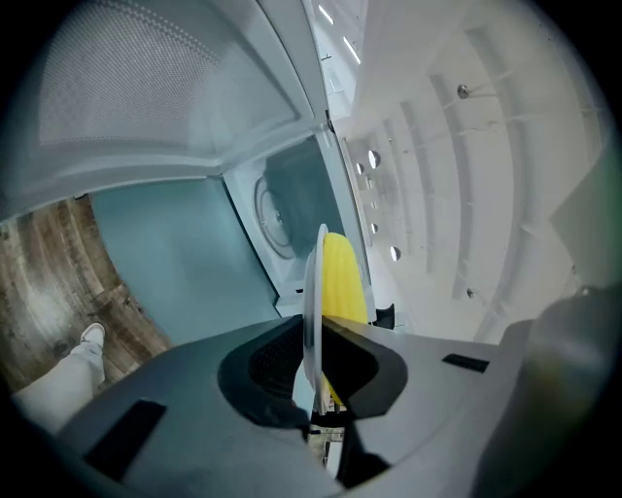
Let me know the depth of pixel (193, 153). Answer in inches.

Somewhere near 6.0 in.

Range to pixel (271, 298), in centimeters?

Depth: 37.2 cm.

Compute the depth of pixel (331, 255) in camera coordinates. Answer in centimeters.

Estimated at 12.3 cm.

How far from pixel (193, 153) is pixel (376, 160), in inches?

approx 181.9 in

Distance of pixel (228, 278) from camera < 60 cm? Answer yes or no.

yes

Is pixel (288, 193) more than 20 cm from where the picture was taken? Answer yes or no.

yes

